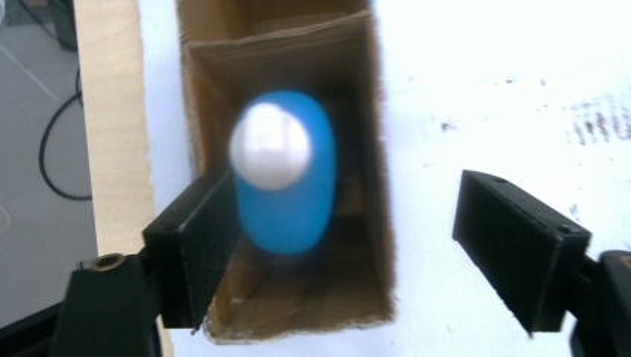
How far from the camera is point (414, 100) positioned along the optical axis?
0.318m

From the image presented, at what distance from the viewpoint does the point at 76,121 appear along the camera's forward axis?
102.6 cm

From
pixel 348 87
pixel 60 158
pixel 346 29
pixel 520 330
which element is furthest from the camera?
pixel 60 158

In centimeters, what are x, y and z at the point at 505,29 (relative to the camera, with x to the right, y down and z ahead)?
(18.5, -14.7, 31.3)

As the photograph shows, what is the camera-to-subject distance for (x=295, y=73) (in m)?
0.215

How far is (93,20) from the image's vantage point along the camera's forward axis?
361 millimetres

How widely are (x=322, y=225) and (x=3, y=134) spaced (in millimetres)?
1359

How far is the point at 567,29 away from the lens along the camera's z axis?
308mm

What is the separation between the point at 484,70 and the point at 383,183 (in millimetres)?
233

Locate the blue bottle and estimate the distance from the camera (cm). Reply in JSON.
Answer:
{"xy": [287, 174], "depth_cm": 13.1}

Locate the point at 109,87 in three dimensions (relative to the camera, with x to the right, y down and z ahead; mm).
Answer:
(-231, -103, 358)

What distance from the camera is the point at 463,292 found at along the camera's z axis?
0.309 meters

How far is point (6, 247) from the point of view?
1040mm

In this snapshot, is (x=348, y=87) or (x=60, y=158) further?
(x=60, y=158)

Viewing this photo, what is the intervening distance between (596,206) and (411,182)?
17.3 centimetres

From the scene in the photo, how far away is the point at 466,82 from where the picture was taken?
1.032 ft

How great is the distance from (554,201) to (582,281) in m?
0.293

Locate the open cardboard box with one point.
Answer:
(372, 149)

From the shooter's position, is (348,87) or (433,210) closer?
(348,87)
